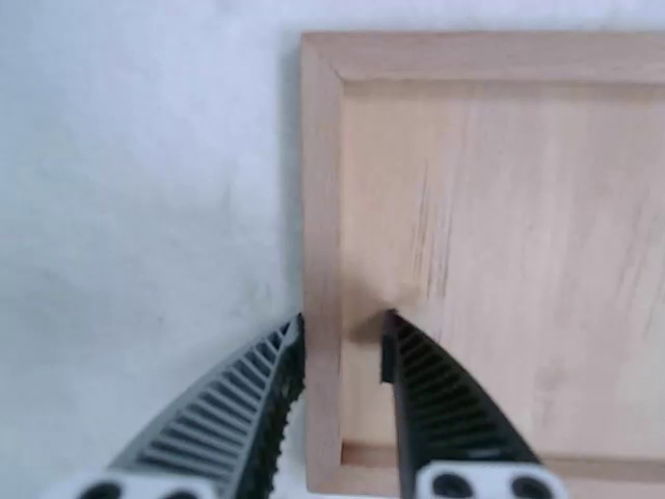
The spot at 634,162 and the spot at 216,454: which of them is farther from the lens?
The spot at 634,162.
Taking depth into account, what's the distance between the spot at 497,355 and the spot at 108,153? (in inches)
4 in.
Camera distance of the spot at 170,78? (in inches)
4 in.
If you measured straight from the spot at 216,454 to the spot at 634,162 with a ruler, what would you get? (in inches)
4 in.
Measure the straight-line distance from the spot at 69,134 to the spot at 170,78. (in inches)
1 in.
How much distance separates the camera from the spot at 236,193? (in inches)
5 in.
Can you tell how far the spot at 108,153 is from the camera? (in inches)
4 in.
